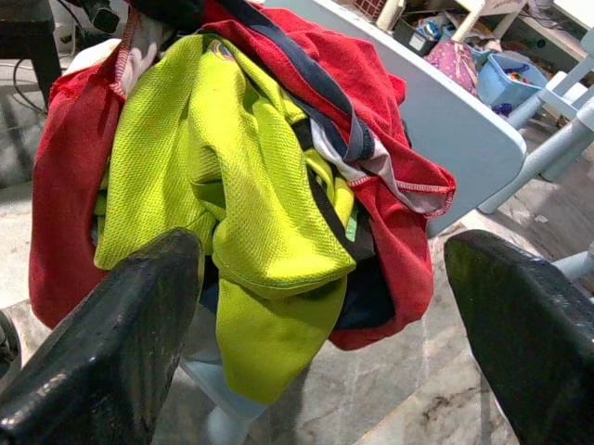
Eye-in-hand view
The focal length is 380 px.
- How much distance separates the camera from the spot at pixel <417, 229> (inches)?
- 11 inches
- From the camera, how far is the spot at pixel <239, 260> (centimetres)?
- 20 centimetres
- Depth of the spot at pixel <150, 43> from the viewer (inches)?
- 9 inches
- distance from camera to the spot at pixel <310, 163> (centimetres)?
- 23 centimetres
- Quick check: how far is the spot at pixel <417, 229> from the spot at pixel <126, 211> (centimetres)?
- 19 centimetres
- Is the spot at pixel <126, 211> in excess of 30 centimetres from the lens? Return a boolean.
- false
